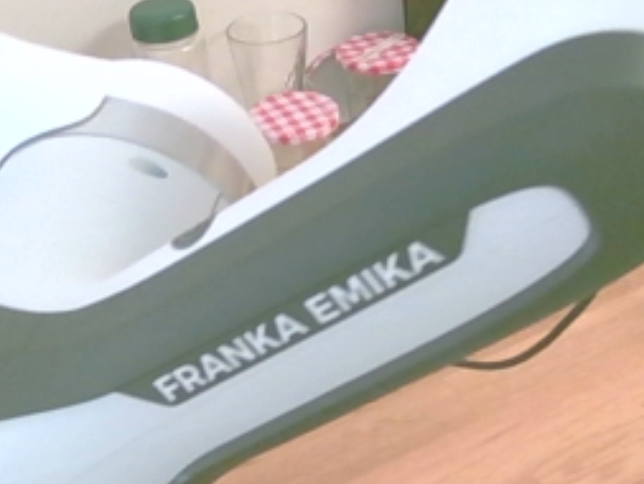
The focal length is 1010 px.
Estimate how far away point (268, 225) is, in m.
0.236
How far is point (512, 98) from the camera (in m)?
0.212
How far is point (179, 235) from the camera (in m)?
0.318
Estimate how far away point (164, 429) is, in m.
0.265
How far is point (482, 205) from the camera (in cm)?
22.1
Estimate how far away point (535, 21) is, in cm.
21.6
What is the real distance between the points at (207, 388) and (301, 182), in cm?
5.9
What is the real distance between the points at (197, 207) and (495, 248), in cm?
13.3
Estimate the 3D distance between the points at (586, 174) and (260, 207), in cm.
7.8
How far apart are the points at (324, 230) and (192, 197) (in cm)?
11.4
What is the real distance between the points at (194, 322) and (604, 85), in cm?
11.0
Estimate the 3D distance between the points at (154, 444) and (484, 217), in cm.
11.1
